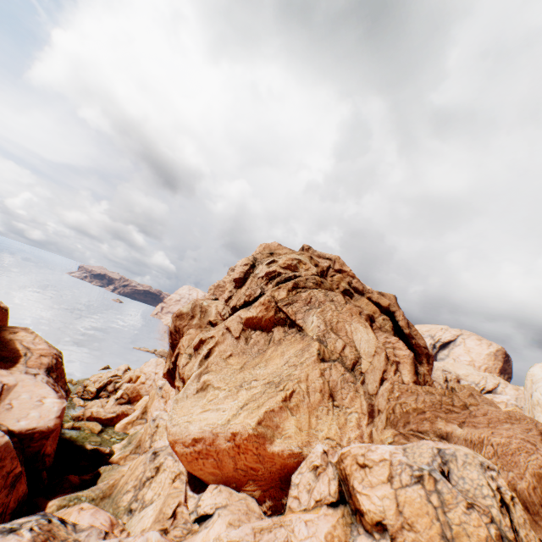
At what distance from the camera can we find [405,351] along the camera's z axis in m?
32.0

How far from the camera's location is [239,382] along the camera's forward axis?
24.5 m

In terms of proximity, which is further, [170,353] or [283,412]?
[170,353]

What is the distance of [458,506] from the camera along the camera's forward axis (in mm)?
15008

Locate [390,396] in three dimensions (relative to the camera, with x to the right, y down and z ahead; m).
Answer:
(11.77, 12.35, 26.61)

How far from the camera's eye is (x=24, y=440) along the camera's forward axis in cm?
2234

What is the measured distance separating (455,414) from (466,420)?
6.22ft

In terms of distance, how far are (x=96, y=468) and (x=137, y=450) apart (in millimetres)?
5189

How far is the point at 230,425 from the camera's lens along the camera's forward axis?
20.8 metres

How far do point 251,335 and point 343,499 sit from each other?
15324 mm

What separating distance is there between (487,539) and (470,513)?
3.51ft

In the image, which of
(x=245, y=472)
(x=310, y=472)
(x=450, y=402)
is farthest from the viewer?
(x=450, y=402)

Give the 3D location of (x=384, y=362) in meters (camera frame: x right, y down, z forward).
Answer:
(12.03, 9.68, 28.83)

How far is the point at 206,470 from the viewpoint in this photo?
2091cm

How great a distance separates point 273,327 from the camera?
29.1 meters

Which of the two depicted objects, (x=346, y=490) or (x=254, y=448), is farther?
(x=254, y=448)

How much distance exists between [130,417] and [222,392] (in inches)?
1356

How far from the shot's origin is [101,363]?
73.2 m

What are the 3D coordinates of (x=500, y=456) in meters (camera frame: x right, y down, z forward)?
(15.02, 12.19, 17.77)

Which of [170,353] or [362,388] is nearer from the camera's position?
[362,388]

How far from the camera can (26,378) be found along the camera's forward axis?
26.2 m

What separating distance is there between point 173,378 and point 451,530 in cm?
2916

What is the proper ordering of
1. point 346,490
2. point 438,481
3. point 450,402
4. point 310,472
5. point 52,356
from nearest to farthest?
1. point 438,481
2. point 346,490
3. point 310,472
4. point 450,402
5. point 52,356
